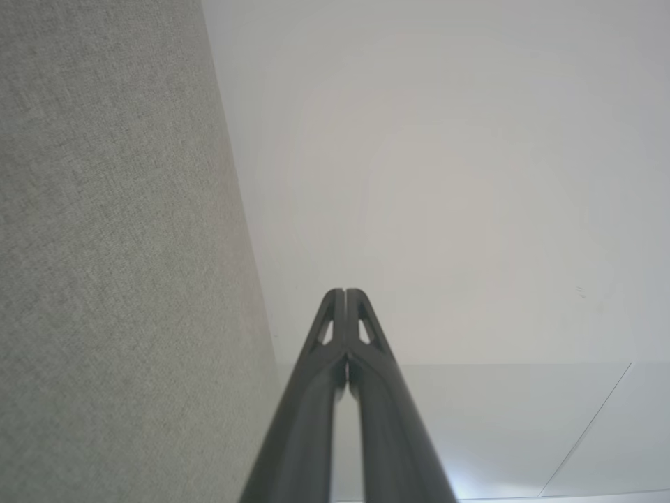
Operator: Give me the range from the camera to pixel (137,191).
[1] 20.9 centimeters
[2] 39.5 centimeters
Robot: [1]
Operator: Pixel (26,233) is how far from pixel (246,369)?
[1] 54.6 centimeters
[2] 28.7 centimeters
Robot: [2]
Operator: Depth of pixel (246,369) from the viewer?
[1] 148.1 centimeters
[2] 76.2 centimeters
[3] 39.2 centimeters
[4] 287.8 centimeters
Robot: [3]
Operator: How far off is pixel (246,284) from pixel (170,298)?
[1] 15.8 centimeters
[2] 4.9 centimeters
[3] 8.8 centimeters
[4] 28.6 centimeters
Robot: [1]
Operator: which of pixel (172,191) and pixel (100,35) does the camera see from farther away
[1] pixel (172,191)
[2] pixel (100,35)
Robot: [1]
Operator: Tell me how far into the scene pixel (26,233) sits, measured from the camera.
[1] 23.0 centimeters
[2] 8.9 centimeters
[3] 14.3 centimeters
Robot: [3]
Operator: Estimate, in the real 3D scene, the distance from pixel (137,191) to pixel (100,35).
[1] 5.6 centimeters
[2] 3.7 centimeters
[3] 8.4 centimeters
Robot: [3]
